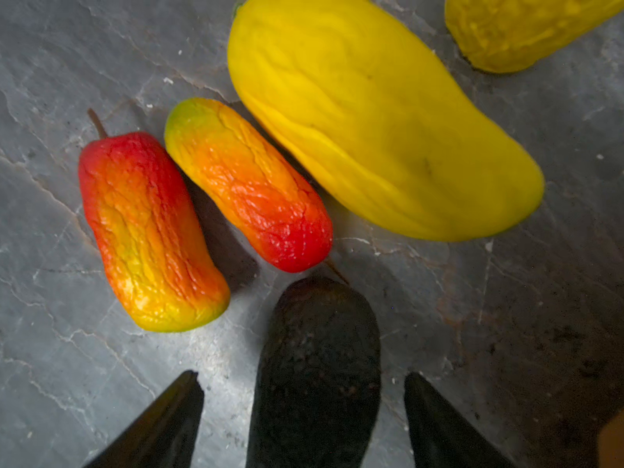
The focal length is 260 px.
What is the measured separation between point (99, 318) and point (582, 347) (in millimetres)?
239

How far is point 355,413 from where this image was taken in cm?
9.5

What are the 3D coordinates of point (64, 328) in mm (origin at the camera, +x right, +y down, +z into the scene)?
(-125, 45, 131)

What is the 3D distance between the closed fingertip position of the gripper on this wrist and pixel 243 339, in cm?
4.8

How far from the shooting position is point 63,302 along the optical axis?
0.131 m

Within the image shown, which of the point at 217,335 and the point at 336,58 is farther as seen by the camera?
the point at 217,335

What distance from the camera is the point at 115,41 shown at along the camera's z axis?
12.8 centimetres

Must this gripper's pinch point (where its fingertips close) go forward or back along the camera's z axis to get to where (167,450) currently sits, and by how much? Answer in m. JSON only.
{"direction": "back", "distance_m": 0.022}

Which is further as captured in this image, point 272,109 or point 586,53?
point 586,53

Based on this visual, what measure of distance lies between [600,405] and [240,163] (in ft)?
0.653

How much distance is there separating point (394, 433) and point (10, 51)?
0.860 feet

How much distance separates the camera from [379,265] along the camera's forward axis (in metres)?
0.130

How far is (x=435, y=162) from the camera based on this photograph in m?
0.082

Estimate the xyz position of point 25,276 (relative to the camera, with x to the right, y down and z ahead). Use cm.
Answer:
(-14.5, 2.0, 13.0)

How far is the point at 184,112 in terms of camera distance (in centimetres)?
10.1

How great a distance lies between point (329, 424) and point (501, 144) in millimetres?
103

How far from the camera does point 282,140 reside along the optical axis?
102mm

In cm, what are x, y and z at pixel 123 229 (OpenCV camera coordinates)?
(-7.3, -0.2, 10.0)

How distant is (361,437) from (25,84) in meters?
0.216

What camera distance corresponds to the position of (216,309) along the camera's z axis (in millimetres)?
108

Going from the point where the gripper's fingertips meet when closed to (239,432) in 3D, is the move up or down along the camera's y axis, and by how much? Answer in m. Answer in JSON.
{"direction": "down", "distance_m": 0.043}

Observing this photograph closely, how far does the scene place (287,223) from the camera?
0.100 meters

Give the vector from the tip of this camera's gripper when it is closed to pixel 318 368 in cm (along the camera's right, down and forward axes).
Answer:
(0.5, -0.4, 0.2)

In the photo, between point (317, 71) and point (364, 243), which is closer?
point (317, 71)

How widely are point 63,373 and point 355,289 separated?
152 millimetres
